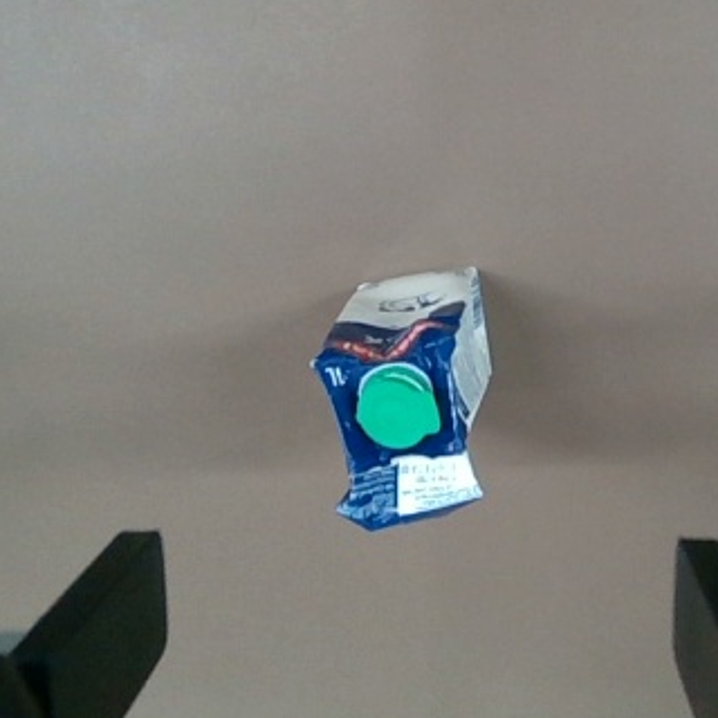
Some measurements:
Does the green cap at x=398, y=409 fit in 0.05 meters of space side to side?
yes
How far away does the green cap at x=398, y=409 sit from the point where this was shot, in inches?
13.7 inches
